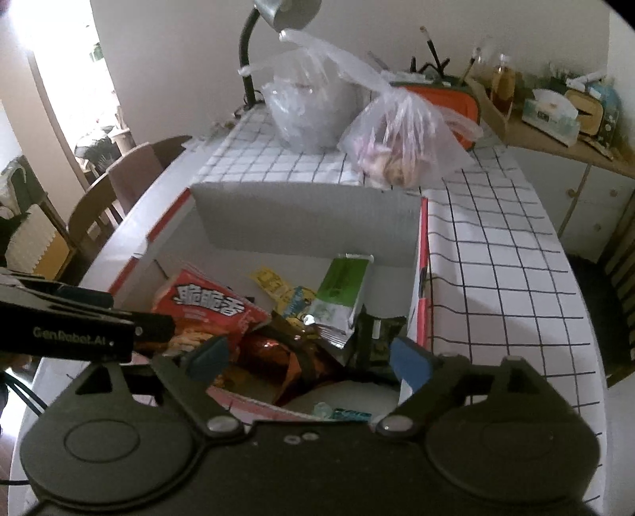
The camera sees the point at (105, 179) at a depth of 62.5 cm.
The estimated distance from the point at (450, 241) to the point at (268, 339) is 26.9 cm.
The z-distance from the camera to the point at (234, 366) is 25.6 cm.
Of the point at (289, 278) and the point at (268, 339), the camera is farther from the point at (289, 278).
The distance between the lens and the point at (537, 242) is 34.2 cm.
